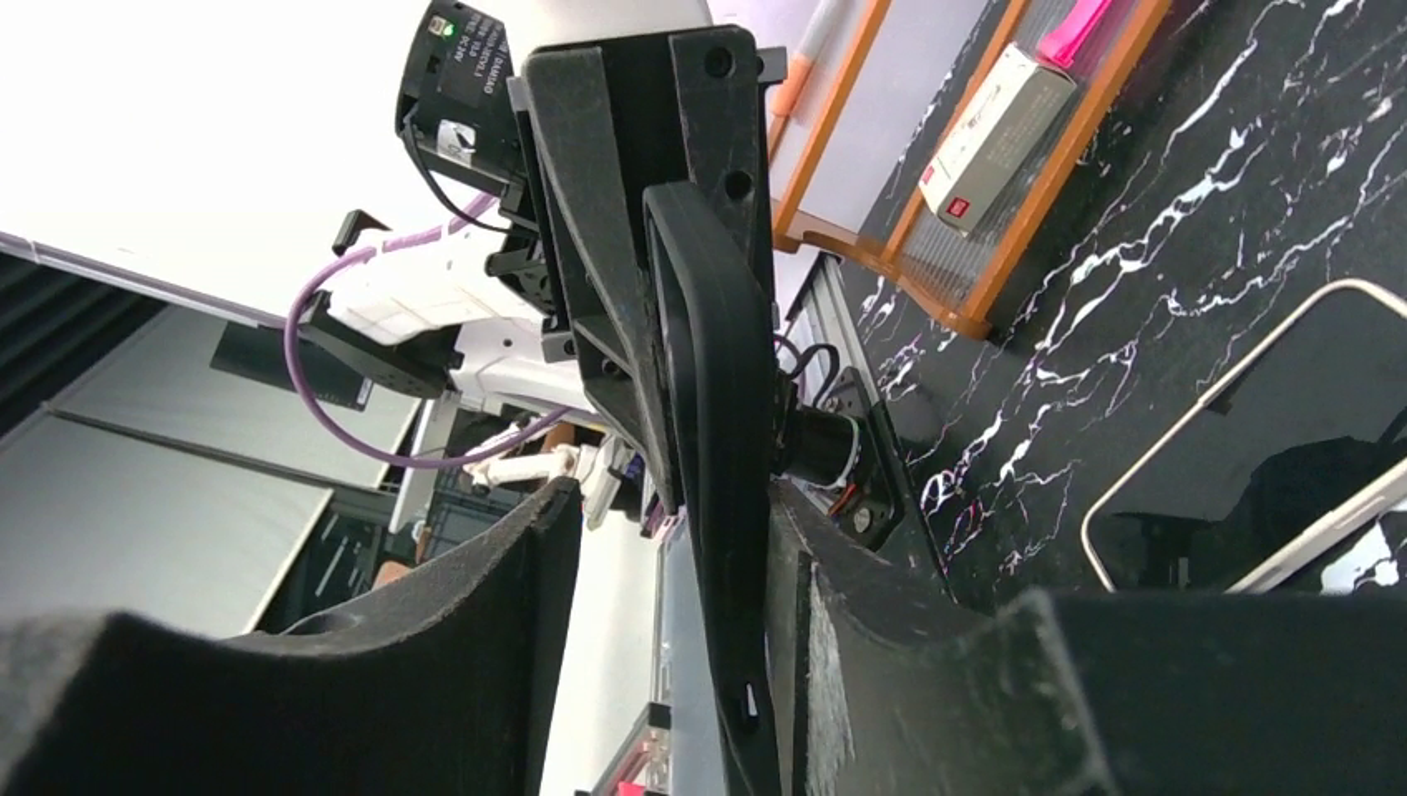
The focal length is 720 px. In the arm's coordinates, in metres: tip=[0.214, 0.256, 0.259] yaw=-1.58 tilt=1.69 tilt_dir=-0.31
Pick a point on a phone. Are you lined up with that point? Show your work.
Phone: pixel (1273, 471)
Going straight down, the gripper lands: right of the image
Gap right in the image: about 0.025 m (measured parallel to the ground, though from here the point appears left of the landing spot)
Gap up in the image: about 0.097 m
Image right, in the arm's axes = (cos(yaw), sin(yaw)) = (cos(-1.58), sin(-1.58)) = (-0.009, -1.000)
Image up, in the arm's axes = (-sin(yaw), cos(yaw)) = (1.000, -0.009)
Move = gap right * image right + gap up * image up = 0.025 * (-0.009, -1.000) + 0.097 * (1.000, -0.009) = (0.097, -0.026) m
New position = tip + move = (0.214, 0.256) + (0.097, -0.026) = (0.311, 0.230) m
Length of the move = sqrt(0.097^2 + (-0.026)^2) = 0.100 m
Lined up (within 0.02 m)? 0.100 >= 0.02, so no
